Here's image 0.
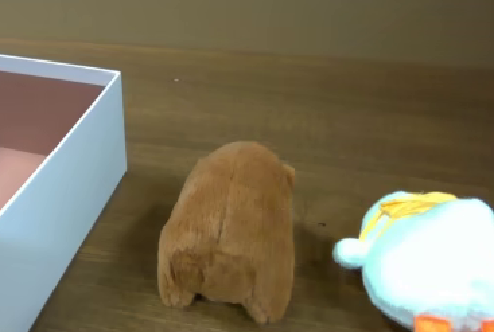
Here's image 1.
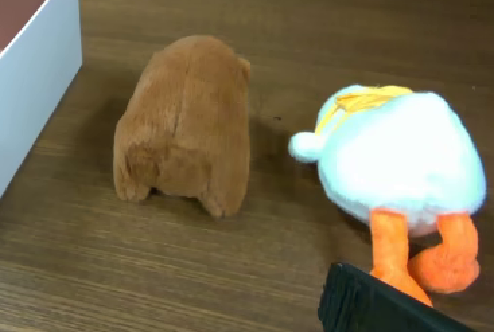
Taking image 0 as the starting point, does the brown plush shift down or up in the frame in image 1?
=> up
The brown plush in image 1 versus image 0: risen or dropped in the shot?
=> risen
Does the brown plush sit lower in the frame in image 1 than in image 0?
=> no
